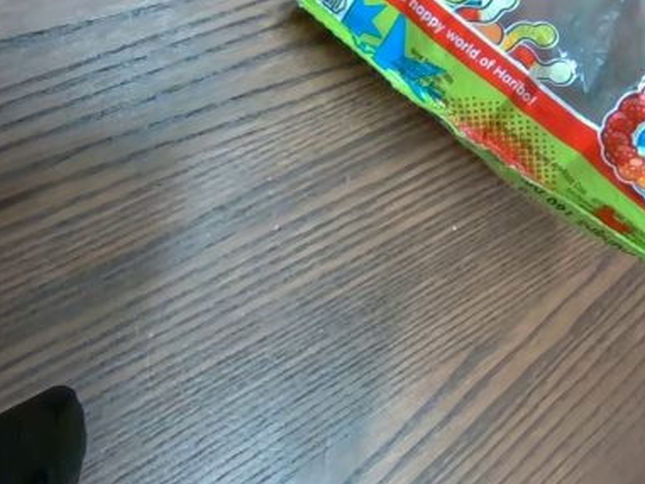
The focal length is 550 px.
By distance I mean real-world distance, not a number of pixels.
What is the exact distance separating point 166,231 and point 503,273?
0.405ft

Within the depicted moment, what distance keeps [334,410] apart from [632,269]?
0.147m

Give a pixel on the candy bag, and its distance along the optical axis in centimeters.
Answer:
[586,63], 14.3 centimeters

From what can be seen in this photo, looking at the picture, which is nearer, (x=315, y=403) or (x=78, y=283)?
(x=78, y=283)

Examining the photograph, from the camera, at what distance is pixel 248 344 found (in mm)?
174

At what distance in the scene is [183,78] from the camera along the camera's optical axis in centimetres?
15.6

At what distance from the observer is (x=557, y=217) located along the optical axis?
0.697ft

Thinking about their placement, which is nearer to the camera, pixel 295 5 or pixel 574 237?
pixel 295 5

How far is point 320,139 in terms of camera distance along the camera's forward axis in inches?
6.80

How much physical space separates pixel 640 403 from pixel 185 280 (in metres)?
0.215

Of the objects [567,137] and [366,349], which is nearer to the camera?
[567,137]

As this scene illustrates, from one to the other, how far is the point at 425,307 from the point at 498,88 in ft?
0.264

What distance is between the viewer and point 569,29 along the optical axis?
0.470ft

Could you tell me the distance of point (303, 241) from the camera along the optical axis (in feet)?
0.575

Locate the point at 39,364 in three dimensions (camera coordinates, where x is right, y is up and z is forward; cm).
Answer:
(-7.5, -3.3, 15.3)

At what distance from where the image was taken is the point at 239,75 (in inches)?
6.34

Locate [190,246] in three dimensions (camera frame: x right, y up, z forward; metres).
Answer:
(-0.038, -0.001, 0.163)

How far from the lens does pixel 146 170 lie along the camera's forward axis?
15.6cm
